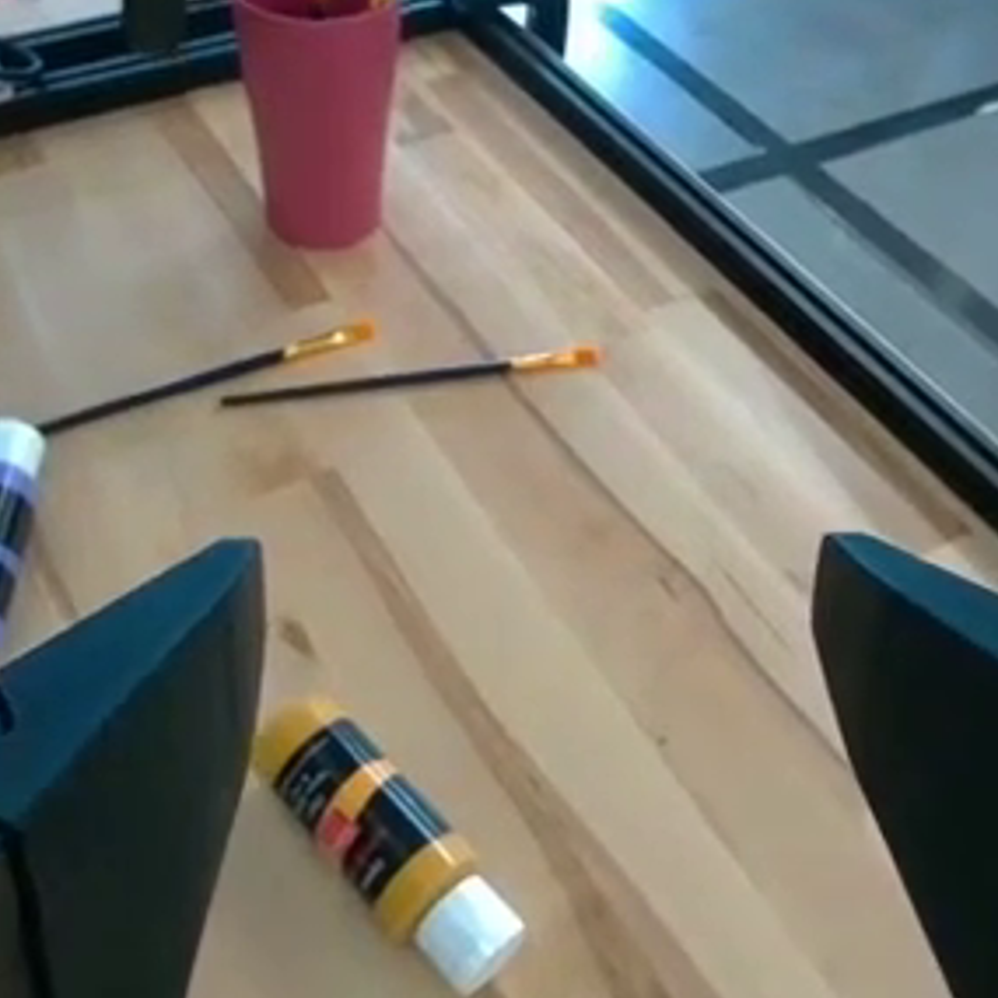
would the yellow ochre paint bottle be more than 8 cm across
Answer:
no
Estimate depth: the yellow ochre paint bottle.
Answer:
34.0 cm
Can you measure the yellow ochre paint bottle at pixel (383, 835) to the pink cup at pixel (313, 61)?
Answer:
31.9 cm
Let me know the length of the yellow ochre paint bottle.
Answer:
10.2 cm
